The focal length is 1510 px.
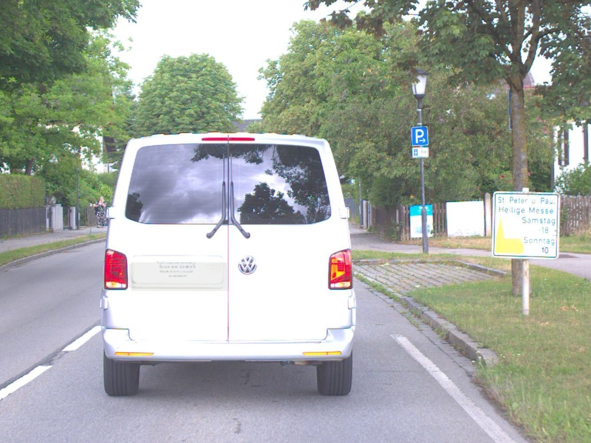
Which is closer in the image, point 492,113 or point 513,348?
point 513,348

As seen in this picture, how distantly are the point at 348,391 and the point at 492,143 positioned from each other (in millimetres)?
30777

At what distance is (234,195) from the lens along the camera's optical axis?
1025 centimetres

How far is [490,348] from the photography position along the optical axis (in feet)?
46.3

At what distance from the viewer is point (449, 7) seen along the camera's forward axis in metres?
18.1

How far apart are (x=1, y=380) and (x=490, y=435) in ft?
15.3

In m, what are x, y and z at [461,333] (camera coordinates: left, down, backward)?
(-1.76, 1.17, -16.06)

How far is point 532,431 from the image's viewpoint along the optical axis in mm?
9821

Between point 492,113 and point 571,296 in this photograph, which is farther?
point 492,113

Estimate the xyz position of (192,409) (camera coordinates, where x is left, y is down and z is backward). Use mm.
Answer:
(728, 1325, -10715)

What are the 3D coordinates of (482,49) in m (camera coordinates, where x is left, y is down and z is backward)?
(-2.48, -2.27, -20.13)

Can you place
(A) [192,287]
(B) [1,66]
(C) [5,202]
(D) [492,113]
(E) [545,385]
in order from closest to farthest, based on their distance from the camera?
(A) [192,287], (E) [545,385], (B) [1,66], (D) [492,113], (C) [5,202]

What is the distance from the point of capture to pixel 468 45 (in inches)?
799

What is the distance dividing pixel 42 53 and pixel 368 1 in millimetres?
11792

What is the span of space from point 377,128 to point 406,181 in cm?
227

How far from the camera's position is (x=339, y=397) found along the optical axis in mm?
10662

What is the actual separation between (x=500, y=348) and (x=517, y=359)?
0.64 m

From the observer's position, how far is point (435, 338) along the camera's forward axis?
53.8 feet

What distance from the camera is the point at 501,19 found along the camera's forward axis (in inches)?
769

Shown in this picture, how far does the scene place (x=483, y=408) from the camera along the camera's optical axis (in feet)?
35.8

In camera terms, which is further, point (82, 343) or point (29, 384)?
point (82, 343)

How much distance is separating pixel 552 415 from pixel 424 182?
102 ft

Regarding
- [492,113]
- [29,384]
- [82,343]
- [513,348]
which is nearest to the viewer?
[29,384]
